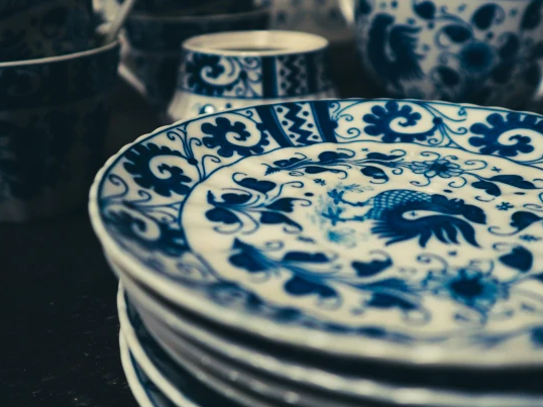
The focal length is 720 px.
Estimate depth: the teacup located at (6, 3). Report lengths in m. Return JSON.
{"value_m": 0.283}
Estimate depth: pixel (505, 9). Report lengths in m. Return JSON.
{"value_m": 0.327}
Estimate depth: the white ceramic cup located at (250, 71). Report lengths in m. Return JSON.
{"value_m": 0.311}
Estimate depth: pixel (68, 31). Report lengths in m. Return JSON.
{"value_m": 0.305}
